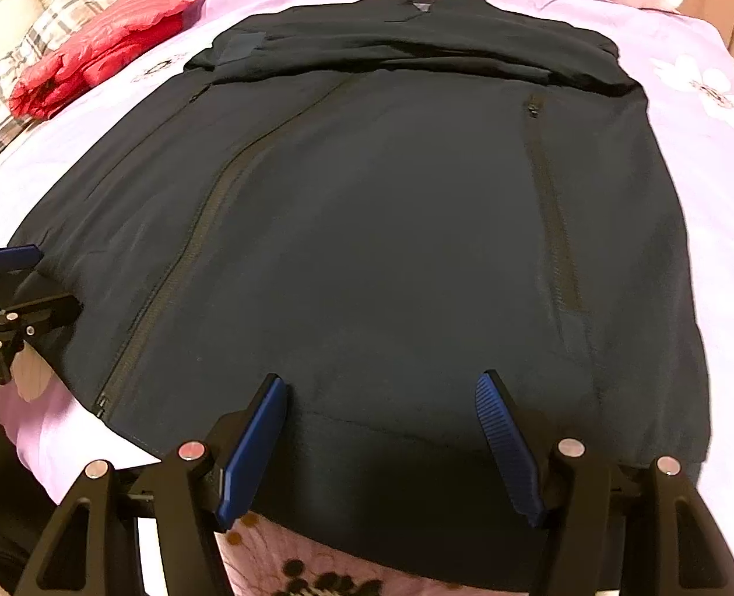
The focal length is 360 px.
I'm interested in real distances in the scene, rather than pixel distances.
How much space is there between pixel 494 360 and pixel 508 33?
32.8 centimetres

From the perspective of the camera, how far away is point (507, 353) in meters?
0.122

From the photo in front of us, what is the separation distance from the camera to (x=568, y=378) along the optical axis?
114mm

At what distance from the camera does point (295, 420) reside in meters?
0.119

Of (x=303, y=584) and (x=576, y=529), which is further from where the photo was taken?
(x=303, y=584)

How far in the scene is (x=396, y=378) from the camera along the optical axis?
12.3 centimetres

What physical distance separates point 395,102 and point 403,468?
230mm

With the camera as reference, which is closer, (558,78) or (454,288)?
(454,288)

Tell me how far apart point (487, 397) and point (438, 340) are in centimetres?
3.3

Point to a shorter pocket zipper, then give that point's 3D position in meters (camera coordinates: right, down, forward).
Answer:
(549, 211), at (0.091, -0.043, 0.159)

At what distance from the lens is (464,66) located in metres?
0.254

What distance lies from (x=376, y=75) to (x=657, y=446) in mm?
328

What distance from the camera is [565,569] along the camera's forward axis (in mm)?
39

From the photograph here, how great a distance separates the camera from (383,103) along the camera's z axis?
229 millimetres

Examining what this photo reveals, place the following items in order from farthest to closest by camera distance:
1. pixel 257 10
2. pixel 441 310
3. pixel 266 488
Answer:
pixel 257 10 → pixel 441 310 → pixel 266 488

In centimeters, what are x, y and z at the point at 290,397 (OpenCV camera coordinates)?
(-2.7, 3.6, 12.3)

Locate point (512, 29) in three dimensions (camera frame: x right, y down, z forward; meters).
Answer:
(0.143, -0.269, 0.263)

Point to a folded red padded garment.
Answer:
(108, 47)

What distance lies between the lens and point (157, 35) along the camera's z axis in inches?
21.75
